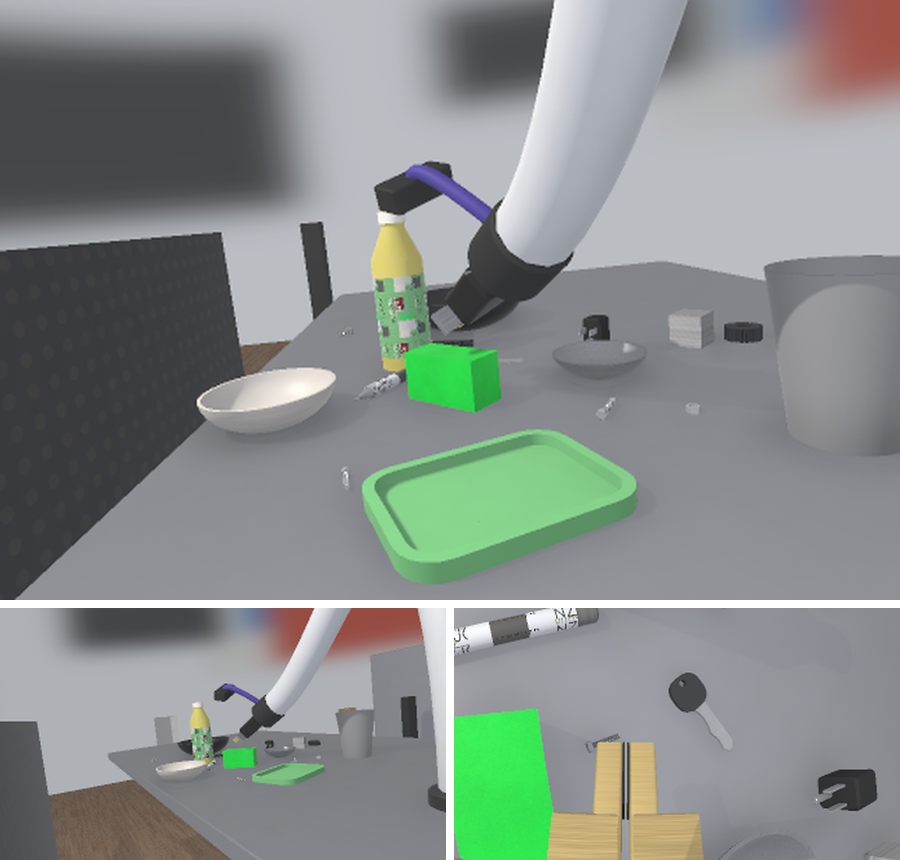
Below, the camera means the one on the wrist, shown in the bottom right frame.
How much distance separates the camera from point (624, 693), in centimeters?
18.6 centimeters
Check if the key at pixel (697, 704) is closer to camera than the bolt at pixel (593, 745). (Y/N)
N
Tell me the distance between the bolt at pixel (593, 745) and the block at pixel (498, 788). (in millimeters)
61 millimeters
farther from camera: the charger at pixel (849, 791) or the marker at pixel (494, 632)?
The charger
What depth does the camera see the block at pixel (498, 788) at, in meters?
0.118 meters
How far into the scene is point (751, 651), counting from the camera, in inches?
8.8 inches
